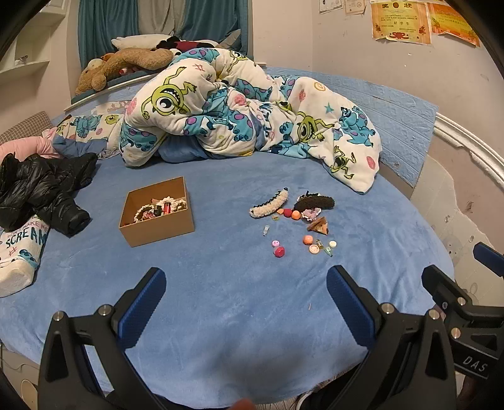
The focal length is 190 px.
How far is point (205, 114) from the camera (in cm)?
75.5
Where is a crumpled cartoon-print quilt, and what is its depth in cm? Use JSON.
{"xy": [239, 107], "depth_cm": 79.5}
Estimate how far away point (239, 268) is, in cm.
41.6
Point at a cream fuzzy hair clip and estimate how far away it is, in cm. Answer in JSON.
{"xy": [271, 203], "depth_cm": 53.5}
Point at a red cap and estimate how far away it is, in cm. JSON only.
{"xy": [279, 251], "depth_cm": 42.7}
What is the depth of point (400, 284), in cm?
32.5
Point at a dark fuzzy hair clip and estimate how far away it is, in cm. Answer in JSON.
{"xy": [315, 202], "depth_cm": 52.5}
